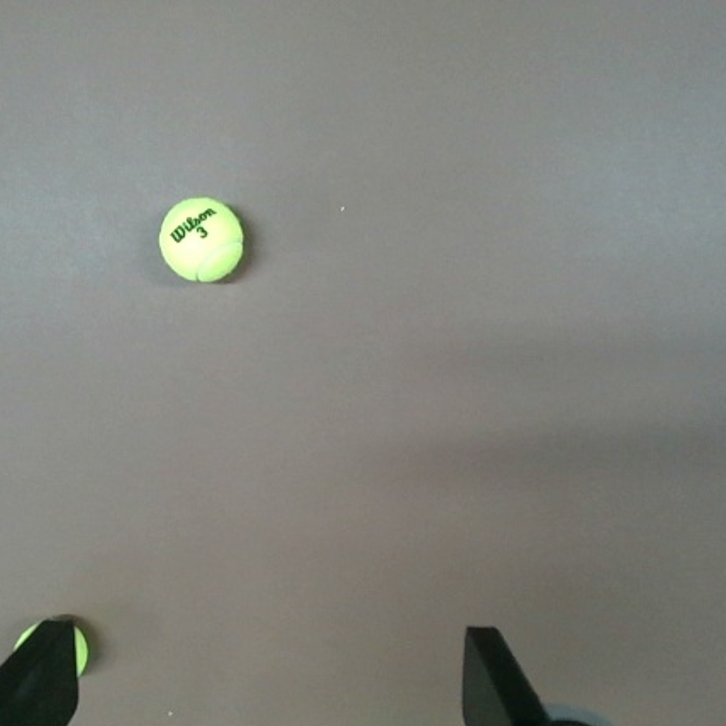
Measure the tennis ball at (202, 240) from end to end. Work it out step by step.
Physical span ≈ 6.7 cm
Edge pixels: (160, 240), (243, 240)
Apparent span = 243 - 160 = 83 px
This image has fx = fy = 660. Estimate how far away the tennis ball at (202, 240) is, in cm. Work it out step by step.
Distance = focal length * physical span / apparent span = 660 * 6.7 / 83 = 53.3 cm
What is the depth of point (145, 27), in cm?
54.9
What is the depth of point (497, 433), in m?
0.614
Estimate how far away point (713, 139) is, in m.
0.561
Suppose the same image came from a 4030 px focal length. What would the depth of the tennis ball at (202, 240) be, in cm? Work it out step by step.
Distance = focal length * physical span / apparent span = 4030 * 6.7 / 83 = 325.3 cm
